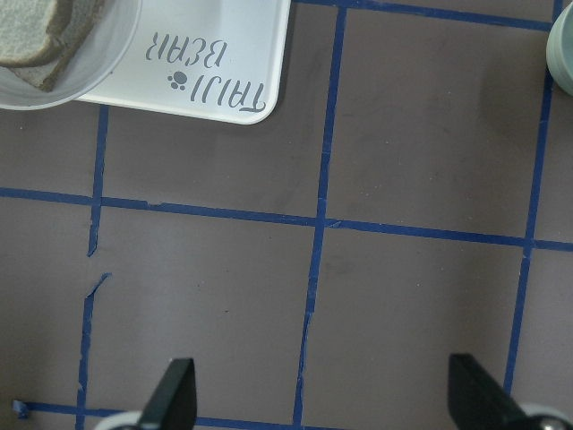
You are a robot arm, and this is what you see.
Lining my fingers up with the bread at <42, 76> takes a sideways move of 23.2 centimeters to the left.
The bread at <42, 76> appears at a camera distance of 36.9 centimeters.
